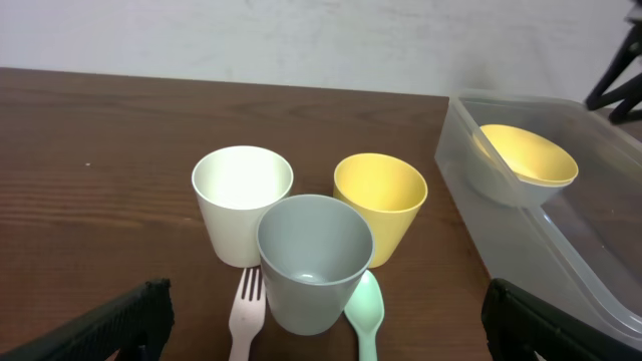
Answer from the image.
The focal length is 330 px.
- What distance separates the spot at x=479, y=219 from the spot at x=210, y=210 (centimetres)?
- approx 25.5 centimetres
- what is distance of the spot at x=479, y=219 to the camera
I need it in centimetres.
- Approximately 32.4 centimetres.
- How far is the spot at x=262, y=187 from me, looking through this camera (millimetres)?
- The depth is 293 millimetres.
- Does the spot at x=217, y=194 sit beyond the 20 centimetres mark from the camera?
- yes
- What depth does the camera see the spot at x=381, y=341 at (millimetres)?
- Roughly 245 millimetres.
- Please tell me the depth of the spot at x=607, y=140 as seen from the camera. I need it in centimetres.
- About 36.4 centimetres from the camera.
